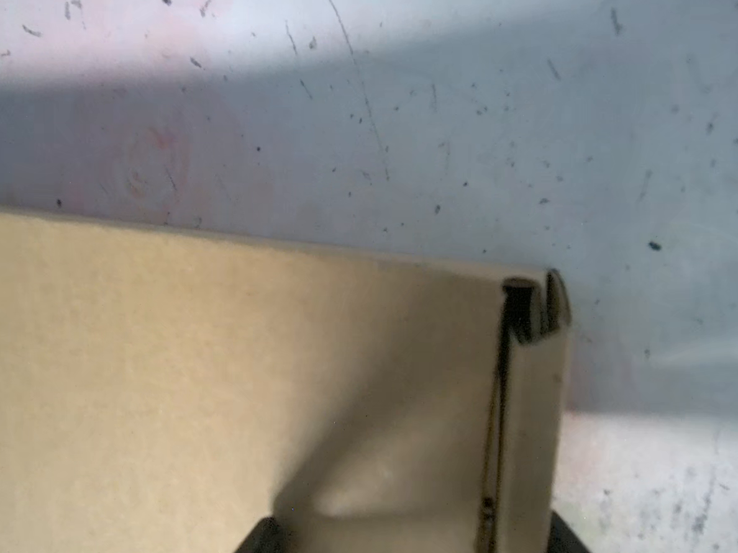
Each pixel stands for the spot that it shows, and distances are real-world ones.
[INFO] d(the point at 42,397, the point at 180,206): 7.0 cm
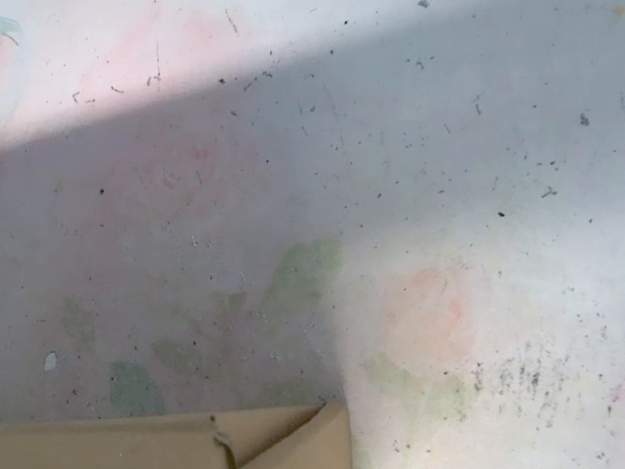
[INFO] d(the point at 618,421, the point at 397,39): 19.3 cm
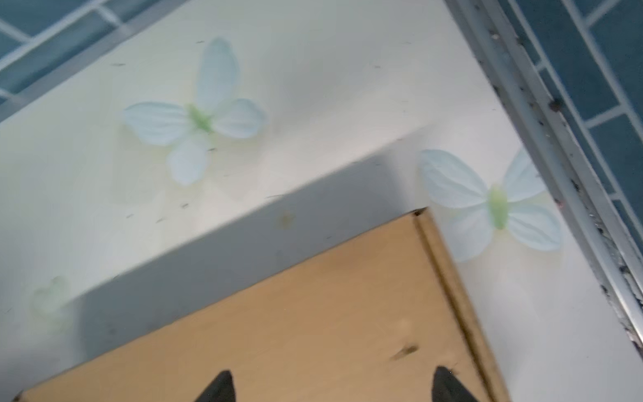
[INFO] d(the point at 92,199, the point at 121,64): 11.1 cm
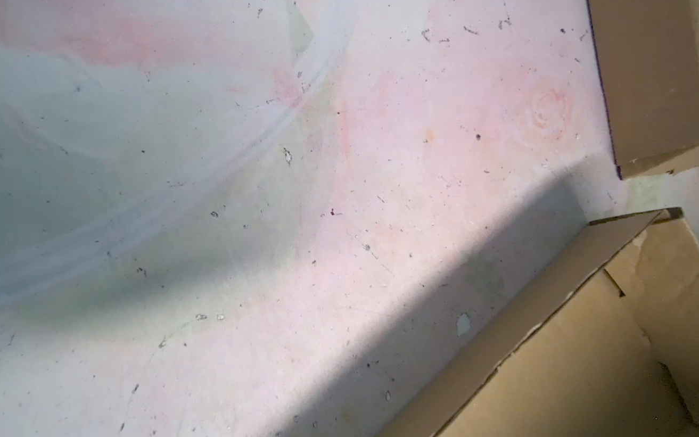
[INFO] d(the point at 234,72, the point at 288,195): 6.5 cm
